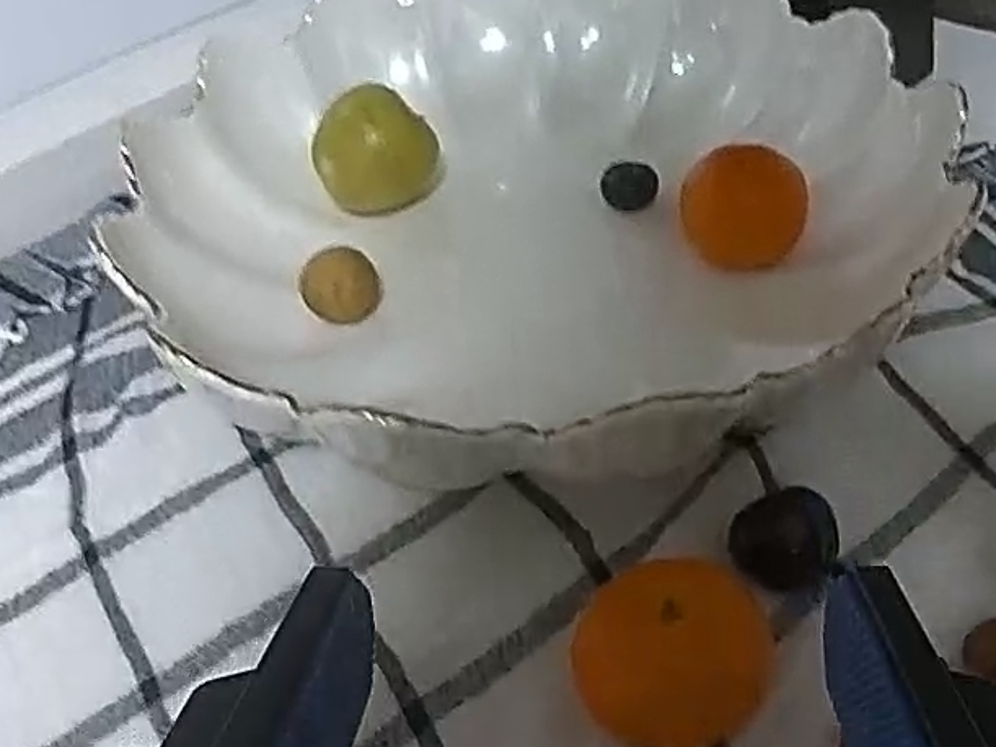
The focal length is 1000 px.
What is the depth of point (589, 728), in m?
0.231
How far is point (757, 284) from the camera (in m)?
0.339
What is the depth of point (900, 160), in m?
0.326
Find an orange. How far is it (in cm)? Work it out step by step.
Pixel: (669, 638)
Endpoints: (588, 712), (756, 600)
Apparent size = sqrt((756 - 588)**2 + (712 - 600)**2) = 202 px
Real size ~ 4.6 cm
Depth = focal length * real size / apparent size = 1000 * 4.6 / 202 = 22.8 cm
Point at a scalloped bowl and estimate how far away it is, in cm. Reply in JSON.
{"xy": [550, 330], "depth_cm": 33.2}
